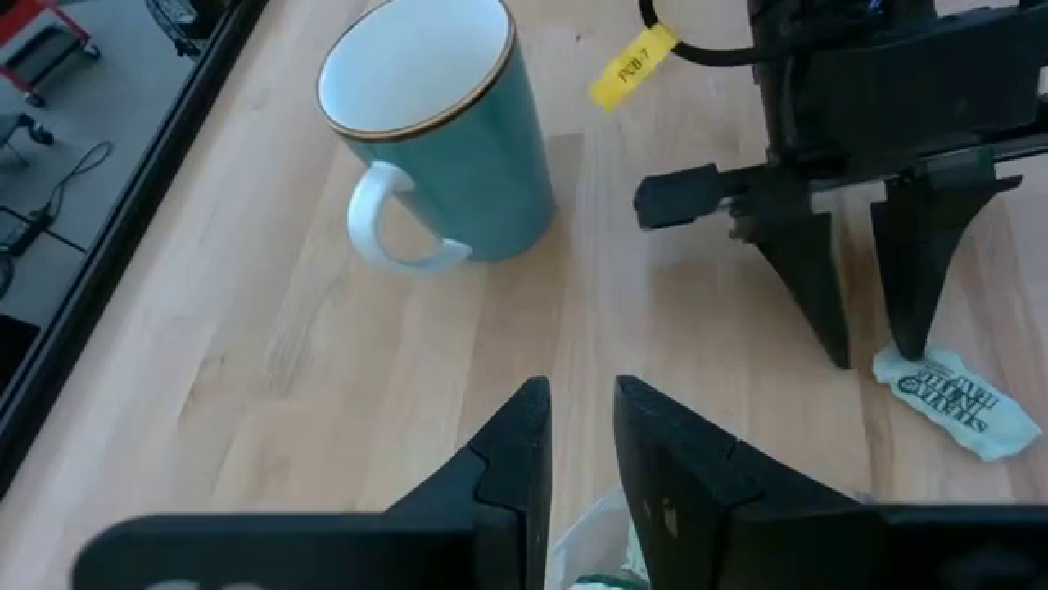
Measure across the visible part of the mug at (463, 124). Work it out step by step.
Actual size ~ 8.3 cm
Endpoints: (355, 150), (533, 109)
Size in the image = sqrt((533 - 355)**2 + (150 - 109)**2) = 183 px
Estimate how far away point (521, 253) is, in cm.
31.2
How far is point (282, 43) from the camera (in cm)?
49.3
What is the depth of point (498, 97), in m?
0.22
